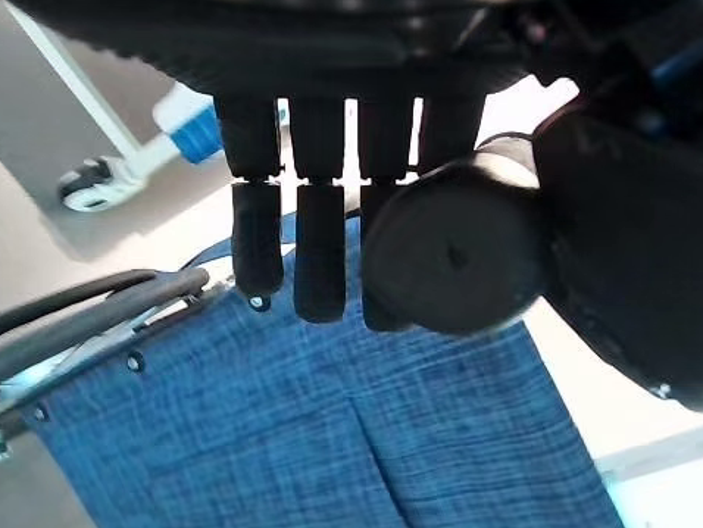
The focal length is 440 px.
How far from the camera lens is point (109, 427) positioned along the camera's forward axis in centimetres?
28.7

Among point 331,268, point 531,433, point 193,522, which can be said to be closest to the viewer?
point 331,268

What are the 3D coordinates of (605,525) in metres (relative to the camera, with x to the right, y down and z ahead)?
(0.111, 0.114, 0.196)

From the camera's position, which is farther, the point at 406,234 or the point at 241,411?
the point at 241,411

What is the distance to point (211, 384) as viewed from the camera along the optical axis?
248 mm

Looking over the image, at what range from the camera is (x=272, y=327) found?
22.9 centimetres

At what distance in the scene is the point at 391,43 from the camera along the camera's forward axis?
0.194 ft

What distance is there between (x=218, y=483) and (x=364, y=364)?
0.414ft

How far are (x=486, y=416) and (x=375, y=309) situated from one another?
120 millimetres

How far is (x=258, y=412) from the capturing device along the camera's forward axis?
0.24 metres

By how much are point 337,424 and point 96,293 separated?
5.75 inches

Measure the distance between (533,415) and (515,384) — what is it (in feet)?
0.05

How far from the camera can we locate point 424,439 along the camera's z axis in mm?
215

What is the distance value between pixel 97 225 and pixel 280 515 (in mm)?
779

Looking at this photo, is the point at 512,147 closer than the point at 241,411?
Yes

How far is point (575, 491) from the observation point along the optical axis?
0.645 feet

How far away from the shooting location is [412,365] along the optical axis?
206 millimetres

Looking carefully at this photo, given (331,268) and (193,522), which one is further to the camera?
(193,522)

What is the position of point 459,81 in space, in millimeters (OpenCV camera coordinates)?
(19, -32, 76)

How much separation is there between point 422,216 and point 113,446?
0.29 metres

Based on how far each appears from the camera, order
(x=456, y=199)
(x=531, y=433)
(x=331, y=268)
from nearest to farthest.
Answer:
(x=456, y=199)
(x=331, y=268)
(x=531, y=433)

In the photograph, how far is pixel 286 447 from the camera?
24.2 cm

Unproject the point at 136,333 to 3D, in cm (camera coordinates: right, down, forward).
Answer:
(-11.4, 3.6, 24.1)
